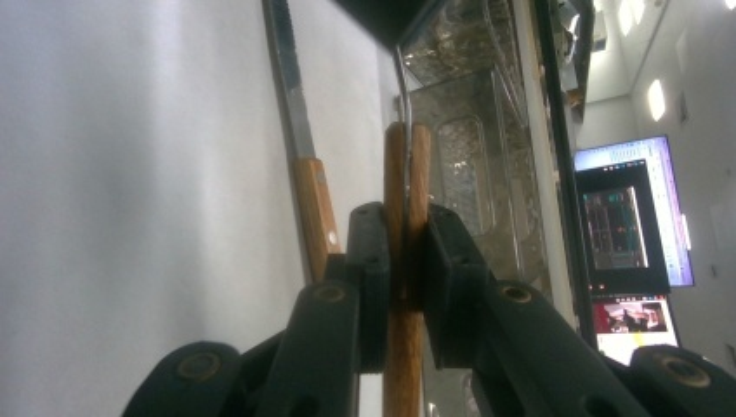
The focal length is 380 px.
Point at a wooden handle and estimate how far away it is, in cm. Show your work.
Position in the image: (313, 191)
Endpoints: (302, 221), (333, 214)
Size in pixels = √((333 − 302)² + (221 − 214)²) = 32 px
Actual size ≈ 1.4 cm
Depth = focal length × actual size / size in pixels = 380 × 1.4 / 32 = 16.6 cm
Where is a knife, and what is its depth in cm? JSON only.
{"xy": [308, 167], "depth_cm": 16.9}
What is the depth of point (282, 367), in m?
0.05
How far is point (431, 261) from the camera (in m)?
0.09
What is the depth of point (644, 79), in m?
2.42
